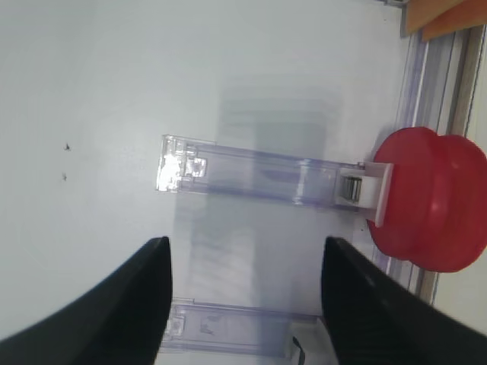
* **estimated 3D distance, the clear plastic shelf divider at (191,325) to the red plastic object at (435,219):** 17.9 cm
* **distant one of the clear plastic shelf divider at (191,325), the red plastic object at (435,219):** the clear plastic shelf divider
